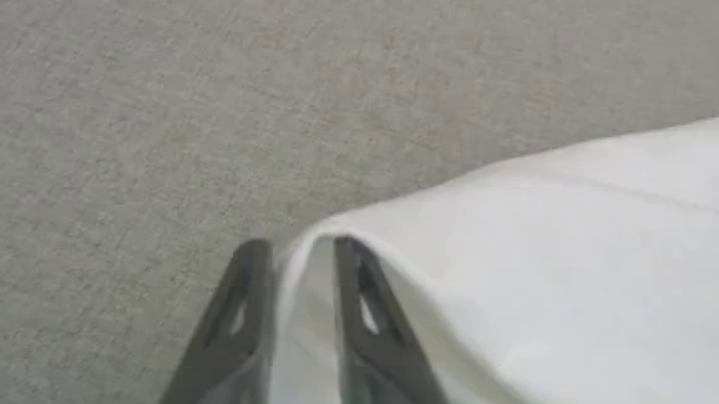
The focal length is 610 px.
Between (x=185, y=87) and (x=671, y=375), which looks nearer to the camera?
(x=671, y=375)

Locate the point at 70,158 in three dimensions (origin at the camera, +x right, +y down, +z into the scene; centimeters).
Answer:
(-9.1, -1.4, 18.4)

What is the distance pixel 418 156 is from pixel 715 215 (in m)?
0.100

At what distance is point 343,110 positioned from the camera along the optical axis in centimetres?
22.3

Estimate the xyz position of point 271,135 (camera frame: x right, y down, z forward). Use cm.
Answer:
(-3.0, -2.3, 20.9)

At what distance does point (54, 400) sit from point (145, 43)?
0.444 feet

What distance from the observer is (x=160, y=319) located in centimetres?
16.0

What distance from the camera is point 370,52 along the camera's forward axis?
0.246 metres

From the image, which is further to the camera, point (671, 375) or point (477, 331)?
point (671, 375)

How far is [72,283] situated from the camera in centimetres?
16.0

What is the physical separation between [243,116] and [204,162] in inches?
1.00

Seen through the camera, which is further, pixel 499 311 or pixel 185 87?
pixel 185 87

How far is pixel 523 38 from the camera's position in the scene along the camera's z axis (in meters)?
0.273

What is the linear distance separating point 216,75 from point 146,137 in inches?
1.54

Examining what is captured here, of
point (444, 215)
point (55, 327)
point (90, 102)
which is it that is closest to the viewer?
point (55, 327)

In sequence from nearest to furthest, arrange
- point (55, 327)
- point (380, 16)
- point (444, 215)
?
point (55, 327) → point (444, 215) → point (380, 16)

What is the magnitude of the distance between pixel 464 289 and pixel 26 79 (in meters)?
0.160

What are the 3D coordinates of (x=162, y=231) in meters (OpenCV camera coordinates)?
(-0.058, 0.009, 0.176)

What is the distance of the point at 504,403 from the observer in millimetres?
159

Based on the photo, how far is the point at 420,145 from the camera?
221 mm

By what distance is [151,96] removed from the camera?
20.7 cm

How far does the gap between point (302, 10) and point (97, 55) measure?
85mm

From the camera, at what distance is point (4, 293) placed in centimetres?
15.4
